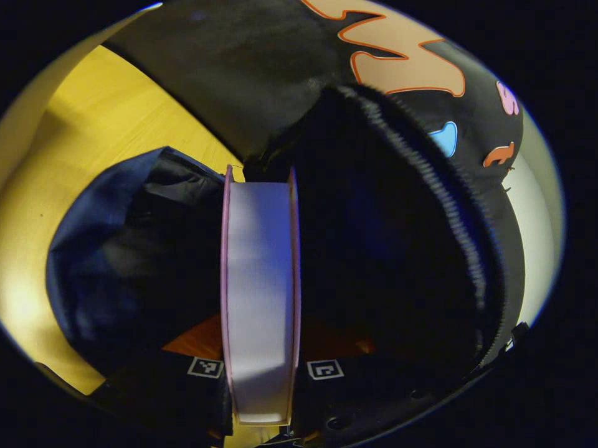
The vector from the book located at (260, 280) to the spot at pixel (250, 267) has a length of 0.8 centimeters.
Seen from the camera, the book located at (260, 280) lies at a depth of 8.0 centimeters.
Relative to the camera, the spot at pixel (295, 332) sits at a depth of 7.6 centimeters.
